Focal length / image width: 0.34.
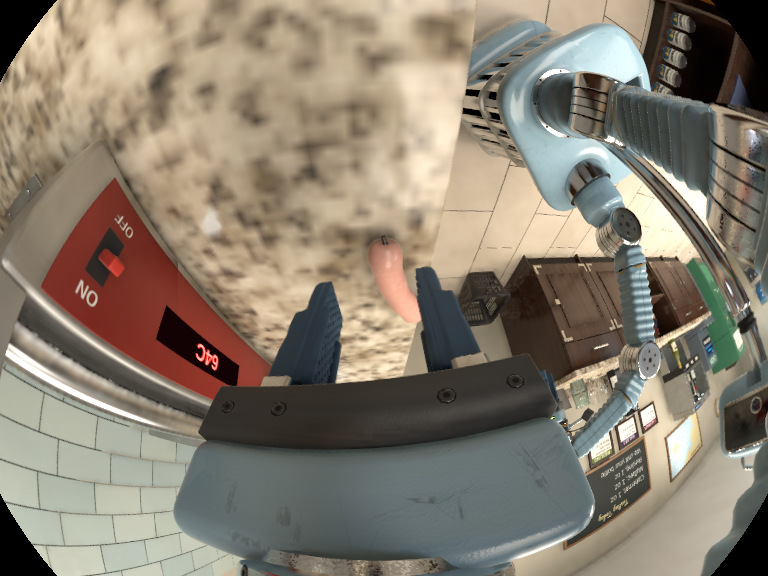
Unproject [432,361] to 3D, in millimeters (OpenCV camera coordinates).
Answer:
(16, 24, 84)

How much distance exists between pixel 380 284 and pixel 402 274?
0.73 inches

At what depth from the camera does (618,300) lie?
1404mm

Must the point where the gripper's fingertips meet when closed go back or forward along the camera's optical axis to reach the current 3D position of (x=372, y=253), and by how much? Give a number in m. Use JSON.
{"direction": "forward", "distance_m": 0.025}

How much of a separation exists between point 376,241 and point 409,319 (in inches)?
3.88

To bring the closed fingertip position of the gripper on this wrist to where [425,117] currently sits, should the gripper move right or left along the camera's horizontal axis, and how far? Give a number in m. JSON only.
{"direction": "right", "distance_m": 0.026}

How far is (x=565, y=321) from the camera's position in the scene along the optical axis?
4.331 ft

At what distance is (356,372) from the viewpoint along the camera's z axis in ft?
1.50

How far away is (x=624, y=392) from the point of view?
0.40m

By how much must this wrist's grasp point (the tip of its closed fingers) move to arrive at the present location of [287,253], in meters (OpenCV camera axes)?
(-0.071, -0.031, 0.040)

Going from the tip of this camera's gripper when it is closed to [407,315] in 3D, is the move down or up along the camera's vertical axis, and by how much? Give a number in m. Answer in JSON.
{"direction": "down", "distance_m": 0.021}

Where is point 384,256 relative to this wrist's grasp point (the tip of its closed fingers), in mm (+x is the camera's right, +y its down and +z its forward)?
(4, -26, 23)

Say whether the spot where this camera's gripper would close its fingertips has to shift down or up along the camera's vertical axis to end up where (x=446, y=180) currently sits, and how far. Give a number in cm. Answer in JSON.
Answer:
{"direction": "up", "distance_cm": 7.2}

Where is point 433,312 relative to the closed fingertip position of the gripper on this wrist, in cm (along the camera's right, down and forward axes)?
(2.4, 0.6, -4.8)

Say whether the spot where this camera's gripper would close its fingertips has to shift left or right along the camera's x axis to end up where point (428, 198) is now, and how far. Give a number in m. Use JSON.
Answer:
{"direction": "right", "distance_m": 0.033}

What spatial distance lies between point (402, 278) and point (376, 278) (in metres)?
0.02

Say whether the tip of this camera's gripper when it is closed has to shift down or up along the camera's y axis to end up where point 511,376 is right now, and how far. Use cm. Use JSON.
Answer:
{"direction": "down", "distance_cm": 1.8}

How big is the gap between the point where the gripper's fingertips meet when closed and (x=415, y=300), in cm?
9.1

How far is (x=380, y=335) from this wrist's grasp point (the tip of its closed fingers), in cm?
18.6

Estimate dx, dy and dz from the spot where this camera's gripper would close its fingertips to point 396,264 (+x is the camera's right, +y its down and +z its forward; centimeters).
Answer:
(1.3, -2.1, 2.9)
